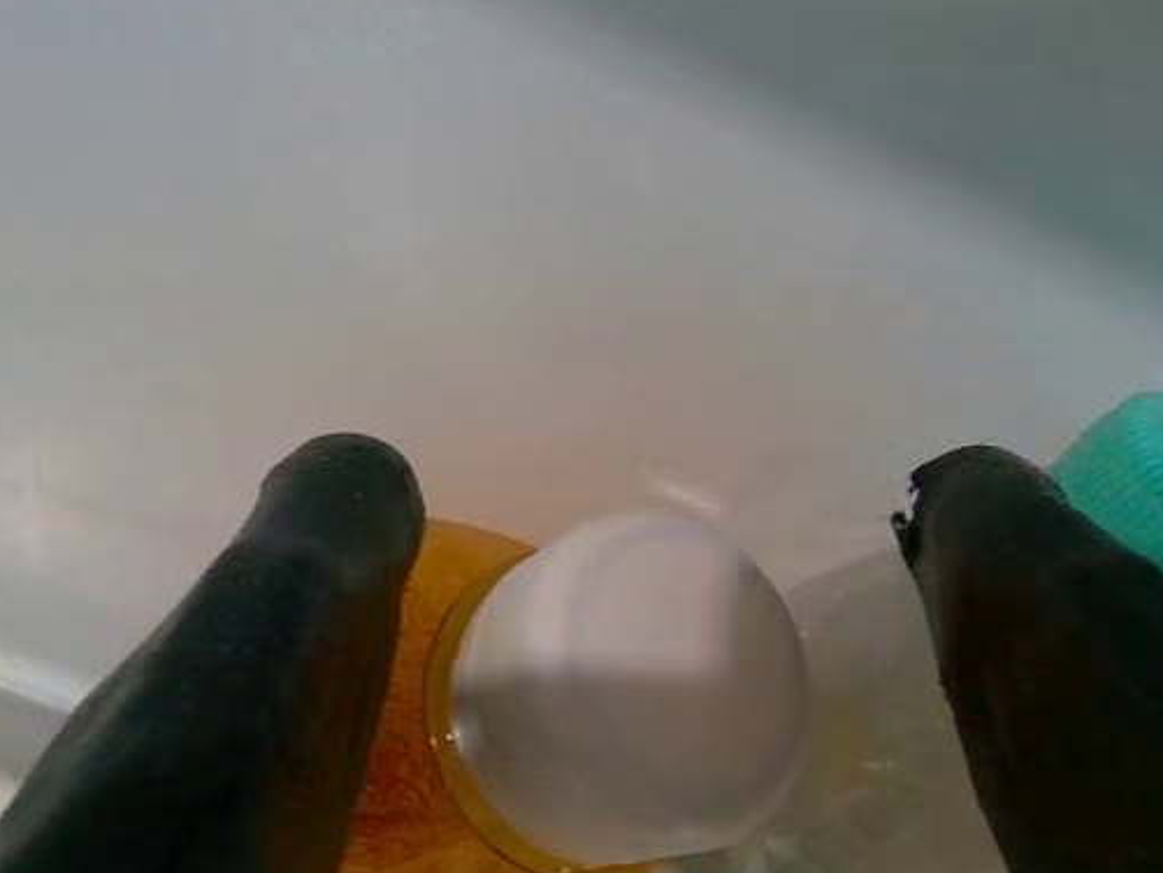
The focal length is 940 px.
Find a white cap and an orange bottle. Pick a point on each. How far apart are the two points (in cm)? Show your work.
White cap: at (627, 683), depth ~ 8.5 cm
Orange bottle: at (509, 827), depth ~ 9.7 cm
Difference across the image ~ 2.1 cm
Depth difference = 9.7 - 8.5 = 1.2 cm
Total distance = sqrt(difference across the image**2 + depth difference**2) = sqrt(2.1**2 + 1.2**2) = 2.4 cm
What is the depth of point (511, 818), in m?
0.094
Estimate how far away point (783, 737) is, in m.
0.088
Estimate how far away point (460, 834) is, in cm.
10.0
